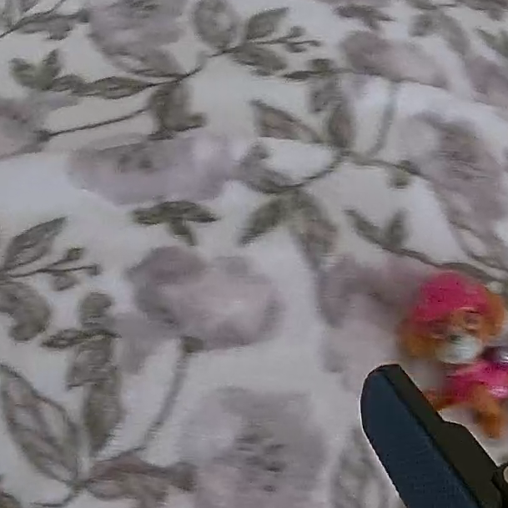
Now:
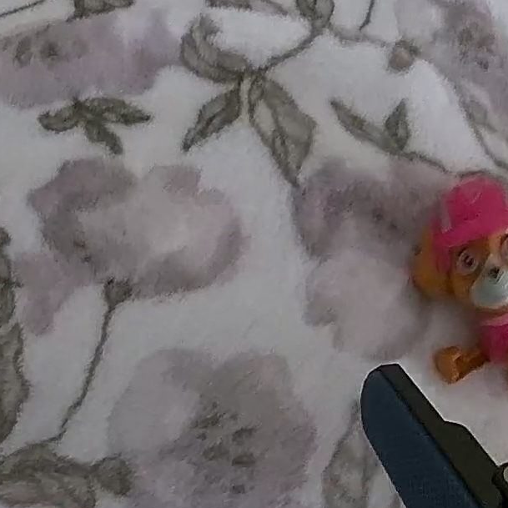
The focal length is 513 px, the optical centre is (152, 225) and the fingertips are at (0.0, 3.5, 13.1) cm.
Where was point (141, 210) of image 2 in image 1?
[208, 286]
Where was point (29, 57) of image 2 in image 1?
[128, 167]
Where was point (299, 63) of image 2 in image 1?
[326, 181]
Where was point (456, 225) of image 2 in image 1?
[431, 304]
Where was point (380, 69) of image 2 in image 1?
[386, 186]
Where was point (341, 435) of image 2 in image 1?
[344, 451]
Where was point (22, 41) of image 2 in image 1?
[123, 155]
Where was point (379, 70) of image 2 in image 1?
[384, 186]
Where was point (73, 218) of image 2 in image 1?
[159, 290]
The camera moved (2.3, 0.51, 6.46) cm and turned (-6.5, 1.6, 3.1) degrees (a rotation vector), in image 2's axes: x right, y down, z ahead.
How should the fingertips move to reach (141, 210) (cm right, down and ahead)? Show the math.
Same point in image 1: (208, 286)
Lens distortion: small
Without the rotation = (208, 286) rotated by (6.5, -1.6, -3.1) degrees = (195, 225)
Parallax in x = 195 - 141 = 54 px
Pixels from centre = 195 - 152 = 43 px
Depth = (focal length × move right - pixels from centre × move ahead) / parallax = (513 × 2.3 - 43 × 6.46) / 54 = (1179.9 - 277.78) / 54 = 902.12 / 54 = 16.7 cm
Right of the camera = (x - centre x) × depth / focal length = (141 - 152) × 16.7 / 513 = -0.4 cm
Down from the camera = (y - centre y) × depth / focal length = (210 - 225) × 16.7 / 513 = -0.5 cm
From the fingertips = (right, down, depth) - fingertips = (-0.4, -0.5, 16.7) - (0.0, 3.5, 13.1) = (-0.4, -4.0, 3.6) cm
Between the fingers? no
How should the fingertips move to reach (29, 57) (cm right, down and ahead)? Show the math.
Same point in image 1: (128, 167)
Lens distortion: too large to triangulate
Estimated depth ≈ 16.8 cm
Right of the camera ≈ -4.3 cm
Down from the camera ≈ -5.8 cm
From the fingertips = (right, down, depth) - fingertips = (-4.3, -5.8, 16.8) - (0.0, 3.5, 13.1) = (-4.3, -9.3, 3.7) cm
Between the fingers? no
